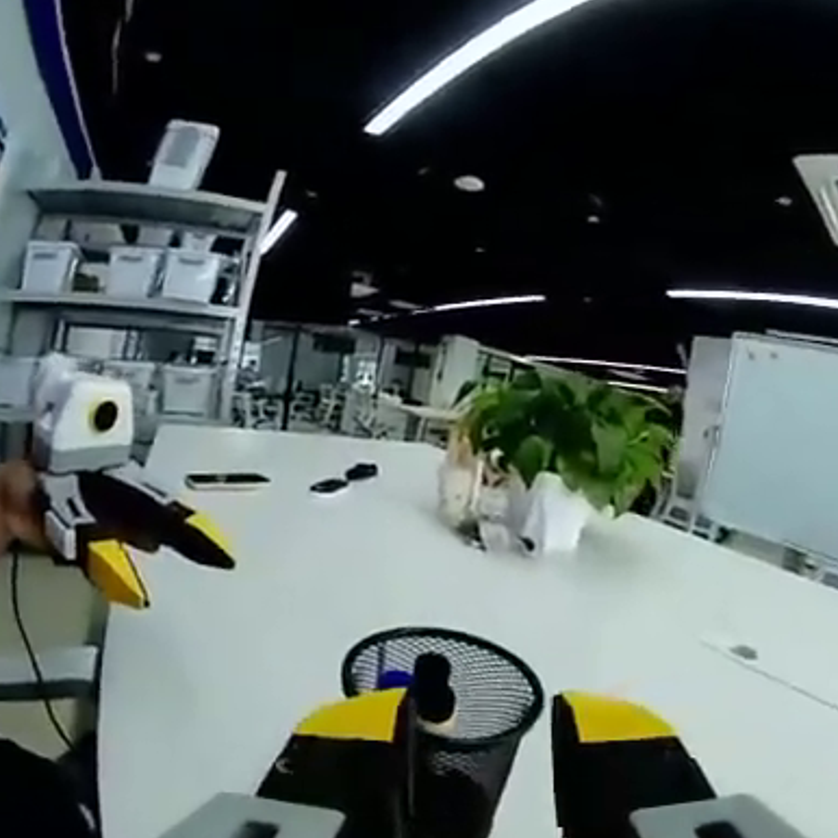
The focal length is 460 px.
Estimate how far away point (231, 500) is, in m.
0.705
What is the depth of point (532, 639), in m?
0.444
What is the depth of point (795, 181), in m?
1.649
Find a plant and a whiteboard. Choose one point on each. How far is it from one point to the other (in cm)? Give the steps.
Plant: pixel (585, 430), depth ≈ 66.3 cm
Whiteboard: pixel (830, 437), depth ≈ 97.9 cm
Difference in the image plane ≈ 84.7 cm
Depth difference = 97.9 - 66.3 = 31.6 cm
Total distance = √(difference in the image plane² + depth difference²) = √(84.7² + 31.6²) = 90.4 cm
